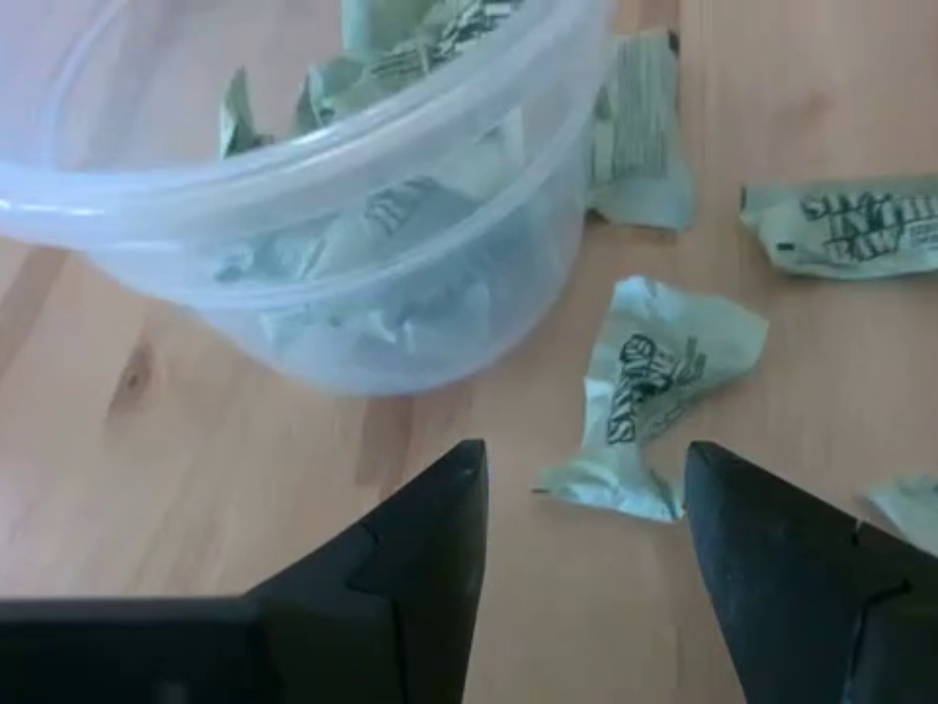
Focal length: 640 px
[request] To slide the crumpled packet at pixel <653, 382> toward the centre of the photo, which side of it should I push, right or left?
[reply] Right.
[request] If image x increased to the left instead, would the x of the translucent white cup minus the x of the crumpled packet at pixel <653, 382> be negative or positive?
[reply] Positive.
[request] Starting from the centre of the picture, which direction leads toward the translucent white cup, right or left?
[reply] Left.
